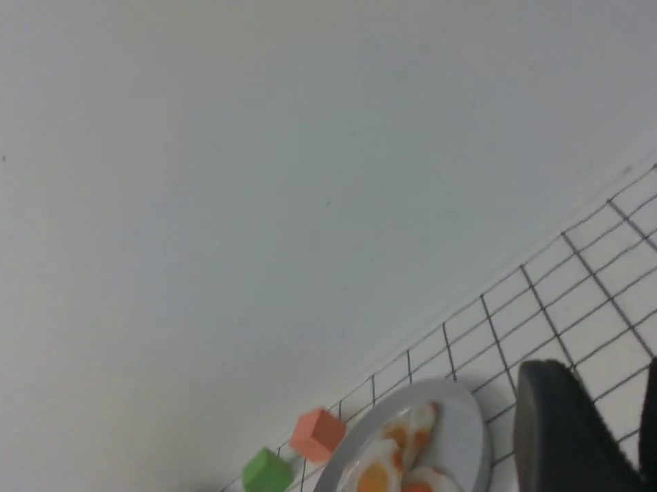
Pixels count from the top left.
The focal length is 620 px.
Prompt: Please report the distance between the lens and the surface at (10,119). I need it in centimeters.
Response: 55.3 centimeters, roughly.

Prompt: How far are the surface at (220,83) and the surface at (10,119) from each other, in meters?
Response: About 0.187 meters.

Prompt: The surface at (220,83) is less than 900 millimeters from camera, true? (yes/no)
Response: Yes.

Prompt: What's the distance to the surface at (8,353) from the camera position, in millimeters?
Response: Estimated at 672 millimeters.

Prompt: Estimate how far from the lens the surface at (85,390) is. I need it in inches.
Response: I'd say 27.1 inches.

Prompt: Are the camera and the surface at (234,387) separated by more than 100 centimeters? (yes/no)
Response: No.

